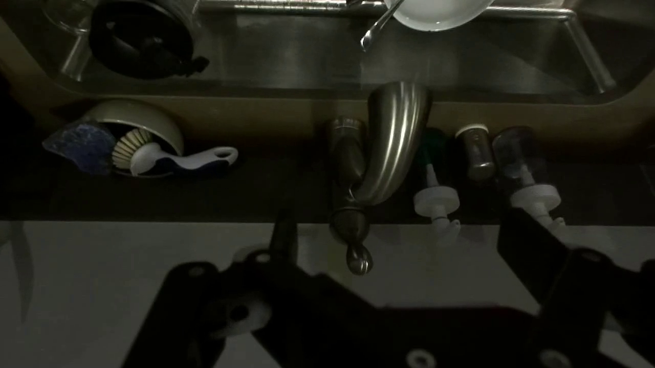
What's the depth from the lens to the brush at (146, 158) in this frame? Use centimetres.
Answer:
48.8 centimetres
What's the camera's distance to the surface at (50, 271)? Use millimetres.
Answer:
510 millimetres
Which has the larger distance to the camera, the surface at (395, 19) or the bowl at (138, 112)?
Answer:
the surface at (395, 19)
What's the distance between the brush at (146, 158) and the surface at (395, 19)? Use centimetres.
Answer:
41.5 centimetres
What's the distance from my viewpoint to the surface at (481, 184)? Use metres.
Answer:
0.573 metres
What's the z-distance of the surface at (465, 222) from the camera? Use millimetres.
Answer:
576 millimetres
